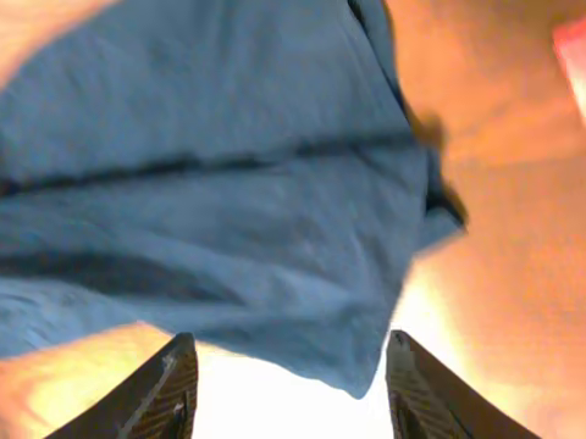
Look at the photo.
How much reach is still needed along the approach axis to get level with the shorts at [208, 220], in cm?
25.2
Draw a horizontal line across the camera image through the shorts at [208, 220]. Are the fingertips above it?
no
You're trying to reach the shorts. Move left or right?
left
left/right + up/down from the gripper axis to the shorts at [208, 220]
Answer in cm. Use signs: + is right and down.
[-7.5, 7.9]
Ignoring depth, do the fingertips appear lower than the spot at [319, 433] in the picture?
no
